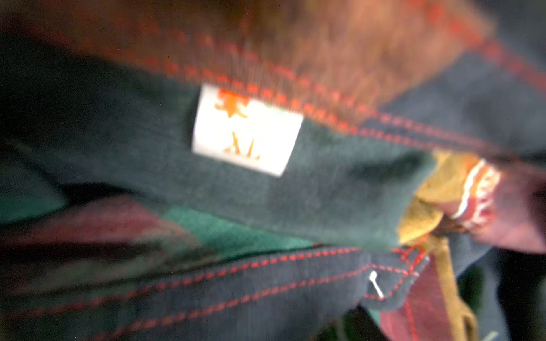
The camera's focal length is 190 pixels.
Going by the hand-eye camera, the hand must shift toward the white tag up.
